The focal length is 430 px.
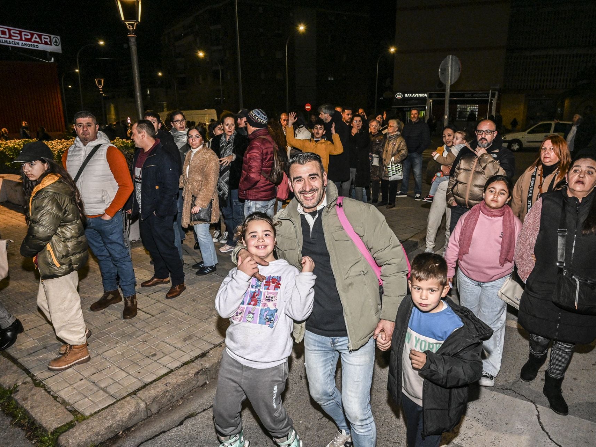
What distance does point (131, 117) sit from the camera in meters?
57.9

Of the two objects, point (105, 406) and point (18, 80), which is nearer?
point (105, 406)

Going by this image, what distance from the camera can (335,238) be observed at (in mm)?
2605

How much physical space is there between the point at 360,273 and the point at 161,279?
13.2ft

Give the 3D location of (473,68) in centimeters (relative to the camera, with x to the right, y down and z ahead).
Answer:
(1330, -1172, 3219)

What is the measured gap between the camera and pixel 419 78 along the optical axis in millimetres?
34287

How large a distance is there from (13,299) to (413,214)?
7.49 m

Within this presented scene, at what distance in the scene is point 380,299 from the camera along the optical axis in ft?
8.91

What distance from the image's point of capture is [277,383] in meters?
2.63

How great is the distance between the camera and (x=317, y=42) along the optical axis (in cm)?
4797

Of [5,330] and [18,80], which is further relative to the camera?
[18,80]

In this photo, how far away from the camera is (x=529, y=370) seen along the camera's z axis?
12.8 feet

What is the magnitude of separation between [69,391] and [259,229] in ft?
8.12

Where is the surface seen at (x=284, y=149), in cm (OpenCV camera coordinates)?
(-21, -118, 683)

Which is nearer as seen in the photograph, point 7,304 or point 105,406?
point 105,406

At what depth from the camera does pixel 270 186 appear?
238 inches

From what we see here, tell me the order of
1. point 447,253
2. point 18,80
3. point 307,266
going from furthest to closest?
point 18,80
point 447,253
point 307,266

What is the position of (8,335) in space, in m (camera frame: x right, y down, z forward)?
(-2.97, 1.15, 4.45)

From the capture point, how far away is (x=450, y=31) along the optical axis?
32.5m

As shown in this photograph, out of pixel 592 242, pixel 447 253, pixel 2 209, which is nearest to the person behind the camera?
pixel 592 242

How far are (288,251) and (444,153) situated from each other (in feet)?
17.2

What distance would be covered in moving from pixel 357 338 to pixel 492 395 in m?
1.95

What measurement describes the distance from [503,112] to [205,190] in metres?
33.0
